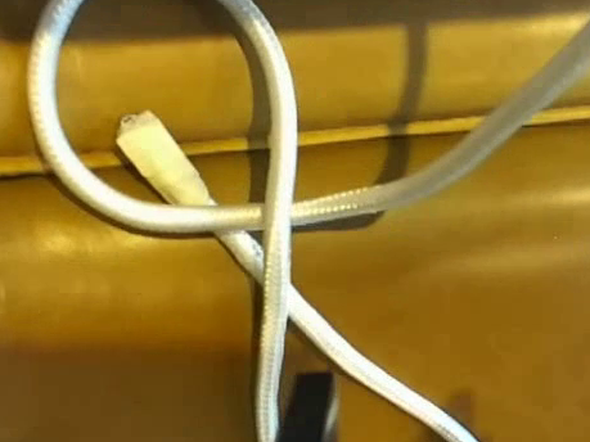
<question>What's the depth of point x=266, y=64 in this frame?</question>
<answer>That's 26.9 centimeters.</answer>
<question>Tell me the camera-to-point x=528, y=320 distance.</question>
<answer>Roughly 31.6 centimeters.</answer>
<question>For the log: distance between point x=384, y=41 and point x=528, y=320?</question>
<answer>approx 10.6 centimeters</answer>
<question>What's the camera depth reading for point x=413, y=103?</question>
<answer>It's roughly 29.6 centimeters from the lens.</answer>
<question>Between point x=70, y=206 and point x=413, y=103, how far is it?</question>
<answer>Roughly 10.6 centimeters in a straight line.</answer>
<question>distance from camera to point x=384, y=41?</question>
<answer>About 28.8 centimeters.</answer>
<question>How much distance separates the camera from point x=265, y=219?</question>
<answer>It's roughly 27.2 centimeters from the lens.</answer>
